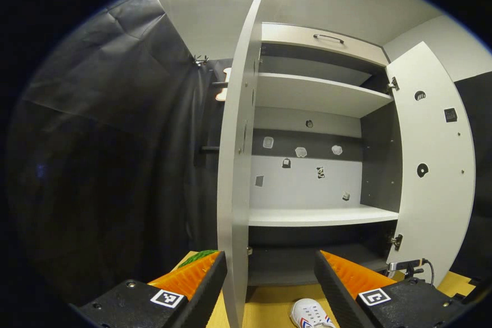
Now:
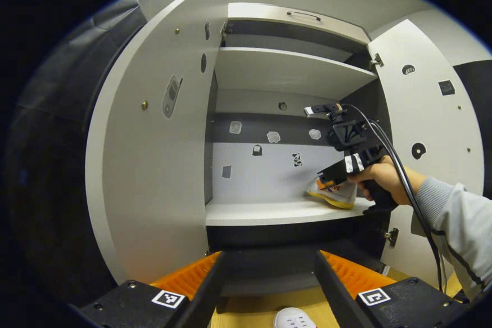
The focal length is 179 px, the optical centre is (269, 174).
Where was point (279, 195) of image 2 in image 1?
[303, 202]
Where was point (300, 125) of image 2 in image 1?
[324, 141]
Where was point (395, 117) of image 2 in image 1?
[405, 140]
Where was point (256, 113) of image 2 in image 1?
[286, 130]
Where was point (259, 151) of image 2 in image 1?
[288, 164]
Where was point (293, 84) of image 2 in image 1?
[320, 105]
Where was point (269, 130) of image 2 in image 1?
[297, 146]
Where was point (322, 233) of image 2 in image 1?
[338, 236]
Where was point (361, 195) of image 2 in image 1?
[373, 205]
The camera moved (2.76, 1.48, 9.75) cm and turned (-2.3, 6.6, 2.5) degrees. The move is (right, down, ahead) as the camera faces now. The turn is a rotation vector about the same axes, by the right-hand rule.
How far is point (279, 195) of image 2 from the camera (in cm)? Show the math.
Match in image 1: (303, 202)
Lens distortion: small
With the camera's turn undone = (303, 202) rotated by (2.3, -6.6, -2.5) degrees = (283, 193)
Disparity in x = 283 - 279 = 4 px, too small to triangulate
Depth by eye ≈ 67.9 cm
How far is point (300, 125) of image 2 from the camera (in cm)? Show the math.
Match in image 1: (324, 141)
Lens distortion: too large to triangulate
Depth by eye ≈ 67.8 cm
